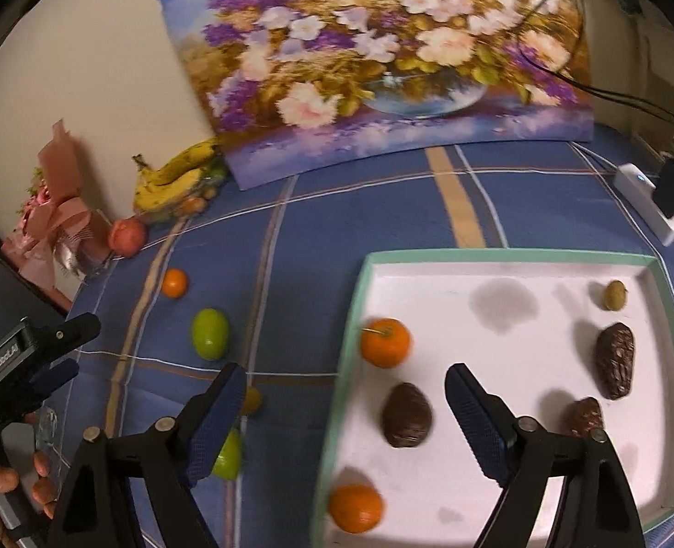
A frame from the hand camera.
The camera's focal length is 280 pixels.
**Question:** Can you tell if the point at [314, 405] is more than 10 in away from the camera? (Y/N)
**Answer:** N

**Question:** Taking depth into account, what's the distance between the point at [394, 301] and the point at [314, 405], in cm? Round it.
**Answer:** 11

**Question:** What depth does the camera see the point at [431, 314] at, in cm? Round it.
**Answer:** 21

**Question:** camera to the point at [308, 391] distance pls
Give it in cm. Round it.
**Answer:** 21

